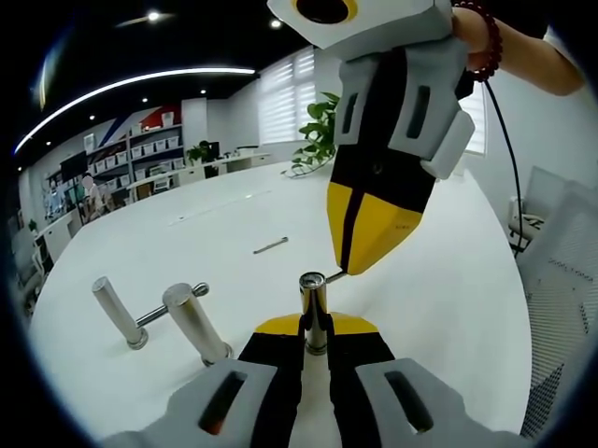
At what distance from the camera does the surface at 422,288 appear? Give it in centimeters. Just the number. 16
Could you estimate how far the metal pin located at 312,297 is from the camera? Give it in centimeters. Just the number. 10
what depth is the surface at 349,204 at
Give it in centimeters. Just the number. 10
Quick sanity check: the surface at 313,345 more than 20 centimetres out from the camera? Nope
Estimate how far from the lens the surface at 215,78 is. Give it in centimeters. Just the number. 354
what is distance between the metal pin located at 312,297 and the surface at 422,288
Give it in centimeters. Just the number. 13
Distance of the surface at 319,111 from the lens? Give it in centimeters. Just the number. 75
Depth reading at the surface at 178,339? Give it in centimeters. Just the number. 12
